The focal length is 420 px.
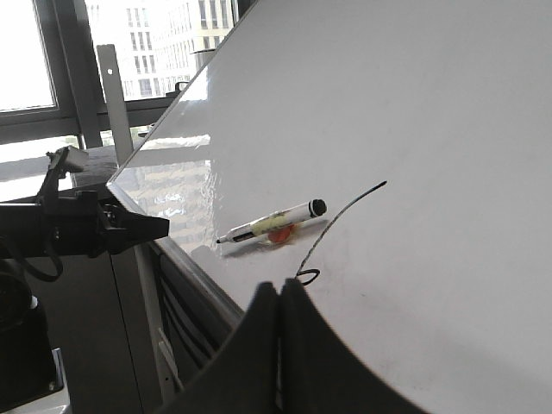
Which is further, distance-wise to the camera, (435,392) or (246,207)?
(246,207)

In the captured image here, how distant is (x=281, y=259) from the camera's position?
15.22 inches

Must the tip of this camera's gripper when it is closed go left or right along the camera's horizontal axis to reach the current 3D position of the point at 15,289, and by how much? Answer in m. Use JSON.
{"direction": "left", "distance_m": 0.247}

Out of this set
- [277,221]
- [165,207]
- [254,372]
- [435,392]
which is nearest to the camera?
[254,372]

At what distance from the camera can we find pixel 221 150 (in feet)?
2.053

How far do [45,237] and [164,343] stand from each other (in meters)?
0.711

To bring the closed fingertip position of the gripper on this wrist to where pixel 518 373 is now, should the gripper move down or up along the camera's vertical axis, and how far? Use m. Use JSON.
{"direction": "down", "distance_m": 0.056}

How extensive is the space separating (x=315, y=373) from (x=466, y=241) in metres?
0.235

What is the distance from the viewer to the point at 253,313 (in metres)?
0.092

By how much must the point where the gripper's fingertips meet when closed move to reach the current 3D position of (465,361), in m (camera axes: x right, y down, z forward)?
(0.101, 0.058, 0.116)

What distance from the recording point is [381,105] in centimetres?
41.7

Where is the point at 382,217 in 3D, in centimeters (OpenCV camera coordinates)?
(8.2, 1.6, 33.4)

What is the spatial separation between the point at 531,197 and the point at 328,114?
9.92 inches

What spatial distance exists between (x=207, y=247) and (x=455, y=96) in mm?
302

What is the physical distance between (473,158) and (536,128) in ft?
0.141

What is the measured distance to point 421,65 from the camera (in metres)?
0.410

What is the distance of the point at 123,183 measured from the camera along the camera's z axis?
0.865 m

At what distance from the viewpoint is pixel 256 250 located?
1.378ft

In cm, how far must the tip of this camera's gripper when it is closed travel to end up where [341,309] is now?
20.3

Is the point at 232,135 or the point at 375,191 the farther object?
the point at 232,135

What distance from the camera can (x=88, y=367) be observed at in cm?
110.1

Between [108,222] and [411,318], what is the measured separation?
1.007 feet

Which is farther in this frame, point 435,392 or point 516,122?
point 516,122

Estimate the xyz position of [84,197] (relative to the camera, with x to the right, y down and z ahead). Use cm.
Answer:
(-20.3, 0.0, 44.1)

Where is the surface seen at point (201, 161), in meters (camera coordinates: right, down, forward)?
(-0.121, -0.056, 0.656)

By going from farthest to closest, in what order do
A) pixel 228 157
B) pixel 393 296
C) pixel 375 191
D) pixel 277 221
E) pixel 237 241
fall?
1. pixel 228 157
2. pixel 237 241
3. pixel 277 221
4. pixel 375 191
5. pixel 393 296

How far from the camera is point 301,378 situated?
6.9cm
